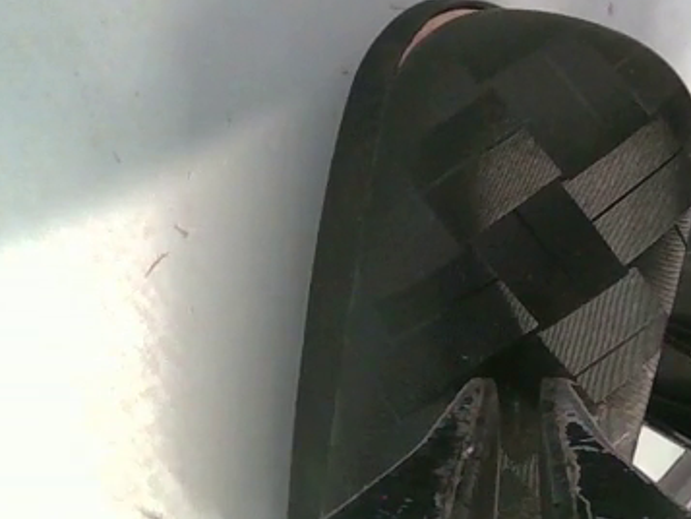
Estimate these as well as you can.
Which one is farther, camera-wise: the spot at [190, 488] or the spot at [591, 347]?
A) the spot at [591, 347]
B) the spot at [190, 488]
B
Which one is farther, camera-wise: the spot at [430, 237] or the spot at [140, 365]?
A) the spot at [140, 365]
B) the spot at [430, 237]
A
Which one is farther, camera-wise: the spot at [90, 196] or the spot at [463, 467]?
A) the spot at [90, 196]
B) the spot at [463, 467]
A
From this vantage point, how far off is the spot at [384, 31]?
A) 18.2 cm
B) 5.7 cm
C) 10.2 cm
A
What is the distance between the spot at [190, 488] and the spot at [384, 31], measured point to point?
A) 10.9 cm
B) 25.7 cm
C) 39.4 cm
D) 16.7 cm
A
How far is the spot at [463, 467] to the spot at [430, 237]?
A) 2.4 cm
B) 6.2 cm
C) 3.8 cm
B
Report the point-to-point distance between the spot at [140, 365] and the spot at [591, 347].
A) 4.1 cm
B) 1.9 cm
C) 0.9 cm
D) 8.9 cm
D
